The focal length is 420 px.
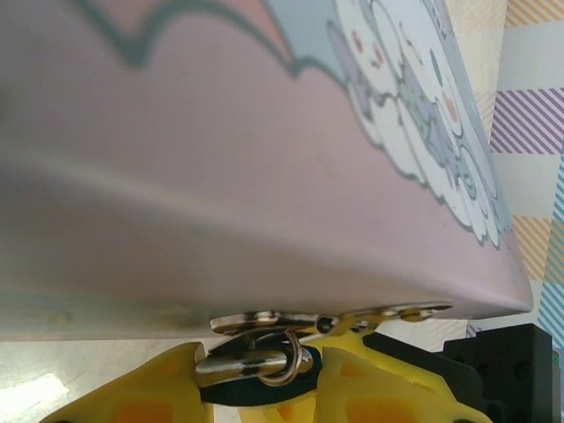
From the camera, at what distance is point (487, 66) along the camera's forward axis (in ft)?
1.69

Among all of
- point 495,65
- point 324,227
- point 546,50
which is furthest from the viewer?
point 546,50

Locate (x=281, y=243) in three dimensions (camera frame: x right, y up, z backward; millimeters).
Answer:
(0, -4, -53)

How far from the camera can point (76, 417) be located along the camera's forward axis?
0.06m

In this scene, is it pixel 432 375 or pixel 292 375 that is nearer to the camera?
pixel 292 375

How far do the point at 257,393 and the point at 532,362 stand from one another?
104 millimetres

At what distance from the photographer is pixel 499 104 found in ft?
2.07

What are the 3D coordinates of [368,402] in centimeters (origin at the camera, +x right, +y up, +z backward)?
(1.4, -3.2, -7.0)

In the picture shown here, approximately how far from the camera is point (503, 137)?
0.63 m

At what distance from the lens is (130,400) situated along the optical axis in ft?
0.22

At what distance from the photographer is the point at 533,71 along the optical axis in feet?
1.99

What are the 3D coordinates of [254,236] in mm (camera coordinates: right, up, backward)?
(-3, -3, -49)

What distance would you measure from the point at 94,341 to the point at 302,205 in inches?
4.65

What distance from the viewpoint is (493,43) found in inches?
20.64

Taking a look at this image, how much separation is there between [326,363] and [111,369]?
10.0 cm

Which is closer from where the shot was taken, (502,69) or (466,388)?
(466,388)

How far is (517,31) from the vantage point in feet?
2.02

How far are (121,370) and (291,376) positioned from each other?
99 millimetres

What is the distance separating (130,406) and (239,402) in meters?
0.02

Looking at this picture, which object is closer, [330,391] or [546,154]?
[330,391]

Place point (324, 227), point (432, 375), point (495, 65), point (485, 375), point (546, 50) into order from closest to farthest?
point (324, 227) < point (432, 375) < point (485, 375) < point (495, 65) < point (546, 50)

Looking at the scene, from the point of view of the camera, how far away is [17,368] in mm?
121

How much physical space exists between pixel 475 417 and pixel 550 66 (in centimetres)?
66.9
